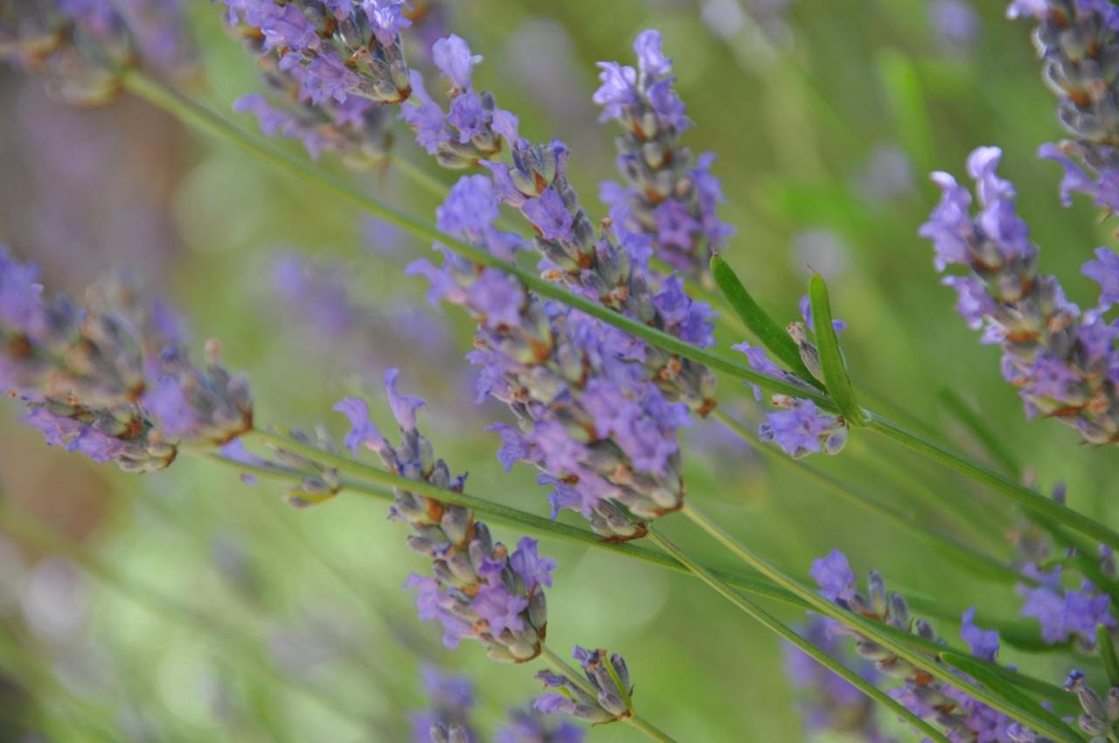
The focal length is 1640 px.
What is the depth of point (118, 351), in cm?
16.3
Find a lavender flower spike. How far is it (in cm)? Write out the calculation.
Pixel: (563, 384)
Endpoints: (442, 206), (654, 515)
Span in pixels = √((654 − 442)² + (515 − 206)²) = 375 px
True span ≈ 3.6 cm
Distance = focal length × true span / span in pixels = 1640 × 3.6 / 375 = 15.7 cm
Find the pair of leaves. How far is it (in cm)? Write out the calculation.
Pixel: (789, 344)
Endpoints: (713, 258), (865, 412)
Span in pixels = √((865 − 713)² + (412 − 258)²) = 216 px
True span ≈ 2.1 cm
Distance = focal length × true span / span in pixels = 1640 × 2.1 / 216 = 15.9 cm
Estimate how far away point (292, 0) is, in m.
0.17
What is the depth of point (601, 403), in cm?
15.2
